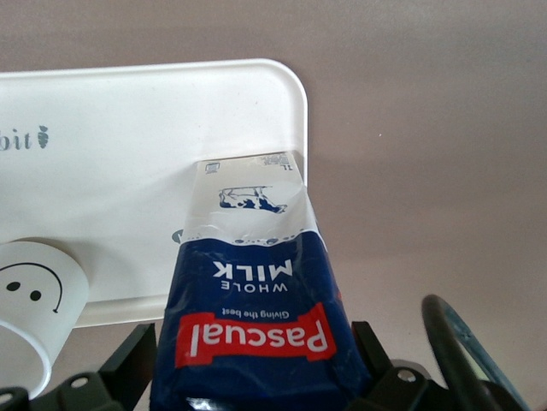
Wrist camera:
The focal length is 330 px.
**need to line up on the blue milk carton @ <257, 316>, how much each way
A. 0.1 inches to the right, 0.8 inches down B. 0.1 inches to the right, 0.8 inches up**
B

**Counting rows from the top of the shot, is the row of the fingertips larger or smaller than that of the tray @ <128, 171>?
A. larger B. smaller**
A

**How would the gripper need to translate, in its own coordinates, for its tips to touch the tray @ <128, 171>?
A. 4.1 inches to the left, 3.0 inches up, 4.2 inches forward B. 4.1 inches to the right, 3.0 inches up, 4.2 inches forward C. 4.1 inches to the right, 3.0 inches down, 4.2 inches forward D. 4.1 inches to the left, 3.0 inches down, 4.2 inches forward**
A

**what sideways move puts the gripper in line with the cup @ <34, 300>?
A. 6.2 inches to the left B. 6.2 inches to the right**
A

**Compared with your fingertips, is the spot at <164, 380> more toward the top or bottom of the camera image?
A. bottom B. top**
A

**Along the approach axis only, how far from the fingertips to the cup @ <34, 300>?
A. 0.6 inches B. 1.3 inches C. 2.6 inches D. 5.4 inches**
C

